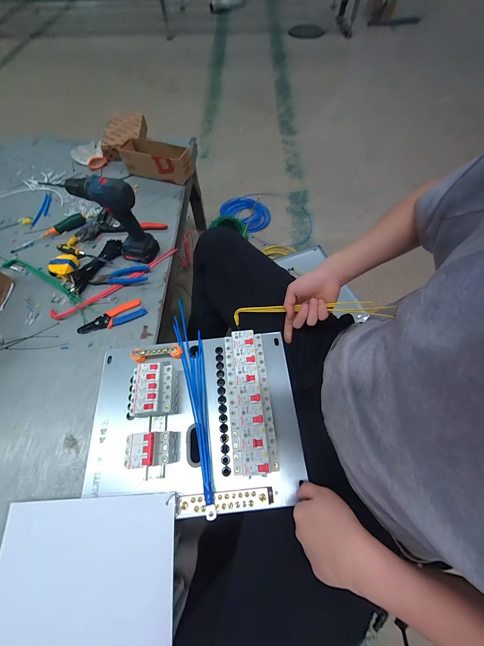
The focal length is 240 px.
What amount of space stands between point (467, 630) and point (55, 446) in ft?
2.161

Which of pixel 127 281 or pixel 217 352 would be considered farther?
pixel 127 281

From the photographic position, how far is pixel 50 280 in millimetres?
666

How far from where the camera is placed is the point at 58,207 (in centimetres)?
83.1

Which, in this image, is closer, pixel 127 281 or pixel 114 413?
pixel 114 413

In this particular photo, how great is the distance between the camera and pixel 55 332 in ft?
1.966

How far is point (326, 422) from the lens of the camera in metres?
0.403

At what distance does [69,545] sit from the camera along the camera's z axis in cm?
40.8

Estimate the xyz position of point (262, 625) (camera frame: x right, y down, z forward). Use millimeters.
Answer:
(33, 495, 392)

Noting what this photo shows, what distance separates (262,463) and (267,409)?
0.089m

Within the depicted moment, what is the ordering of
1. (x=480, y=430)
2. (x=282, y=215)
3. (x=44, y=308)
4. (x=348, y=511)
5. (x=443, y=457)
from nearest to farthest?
1. (x=480, y=430)
2. (x=443, y=457)
3. (x=348, y=511)
4. (x=44, y=308)
5. (x=282, y=215)

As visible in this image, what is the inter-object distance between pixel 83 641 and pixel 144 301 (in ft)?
1.970

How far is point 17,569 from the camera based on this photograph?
0.398 m

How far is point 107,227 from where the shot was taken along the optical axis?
29.79 inches

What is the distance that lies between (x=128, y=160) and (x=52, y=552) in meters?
1.071

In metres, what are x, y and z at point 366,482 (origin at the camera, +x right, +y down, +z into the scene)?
(0.179, 0.228, 0.343)

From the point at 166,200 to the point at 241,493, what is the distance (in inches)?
34.50

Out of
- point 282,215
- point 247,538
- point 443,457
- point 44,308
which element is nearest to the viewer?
point 443,457

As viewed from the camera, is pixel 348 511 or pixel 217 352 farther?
pixel 217 352

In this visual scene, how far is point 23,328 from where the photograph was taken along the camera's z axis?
1.995ft

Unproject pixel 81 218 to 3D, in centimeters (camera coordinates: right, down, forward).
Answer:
(-51.9, -33.6, 77.2)

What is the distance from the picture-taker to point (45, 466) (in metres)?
0.467

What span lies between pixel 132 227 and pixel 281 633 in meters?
0.854
